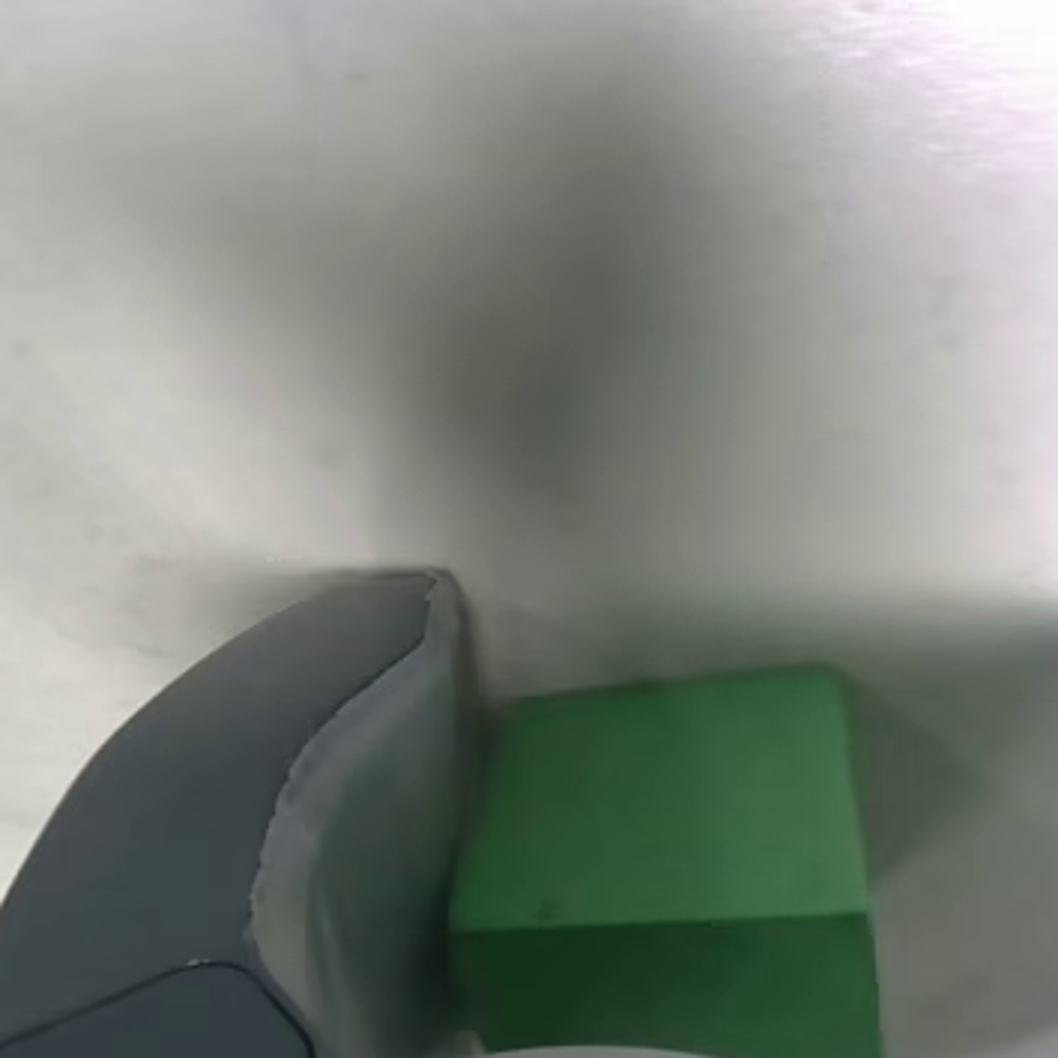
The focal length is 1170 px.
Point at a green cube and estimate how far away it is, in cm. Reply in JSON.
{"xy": [664, 868], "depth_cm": 11.3}
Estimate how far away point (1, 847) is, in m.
0.181
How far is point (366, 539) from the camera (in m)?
0.136
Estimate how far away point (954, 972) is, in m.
0.157
